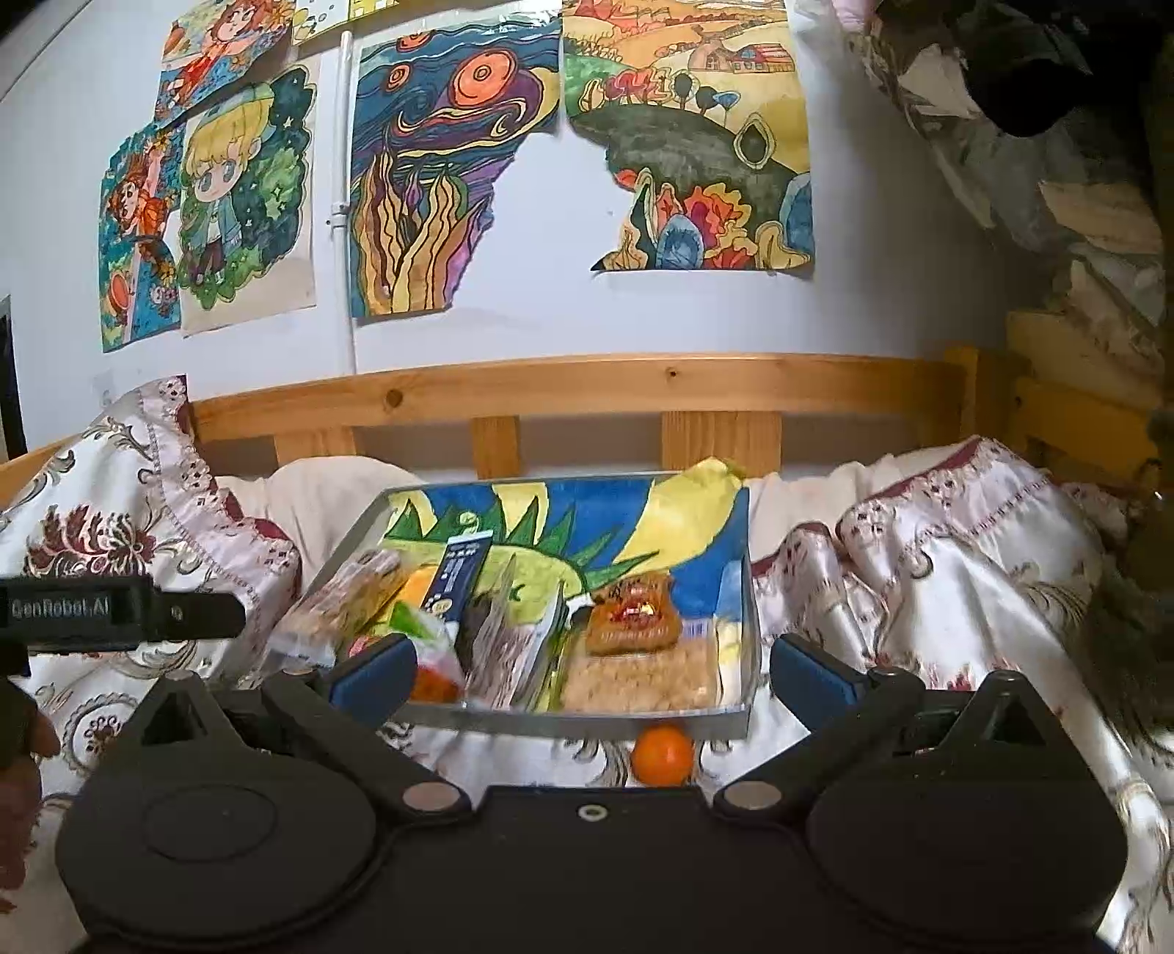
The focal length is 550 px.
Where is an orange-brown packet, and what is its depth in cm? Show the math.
Position in the image: (634, 616)
Endpoints: (590, 617), (677, 609)
Size in pixels = √((677 − 590)² + (617 − 609)²) = 87 px
Physical size ≈ 5.9 cm
Depth = focal length × physical size / size in pixels = 550 × 5.9 / 87 = 37.3 cm
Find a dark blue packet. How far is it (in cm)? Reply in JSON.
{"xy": [459, 579], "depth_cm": 43.5}
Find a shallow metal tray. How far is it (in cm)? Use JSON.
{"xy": [587, 723], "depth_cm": 29.9}
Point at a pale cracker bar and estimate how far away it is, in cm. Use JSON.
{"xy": [638, 682], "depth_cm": 32.0}
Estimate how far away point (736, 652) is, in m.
0.328
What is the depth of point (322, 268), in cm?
56.3
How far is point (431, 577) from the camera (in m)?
0.469
